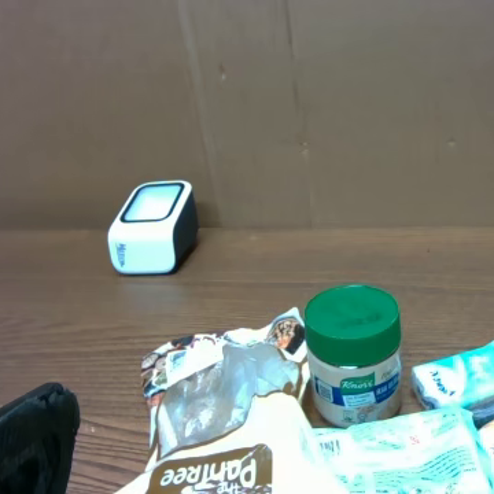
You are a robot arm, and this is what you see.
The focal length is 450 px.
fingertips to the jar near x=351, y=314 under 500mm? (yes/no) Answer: yes
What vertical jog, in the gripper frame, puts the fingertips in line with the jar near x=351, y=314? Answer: down: 96mm
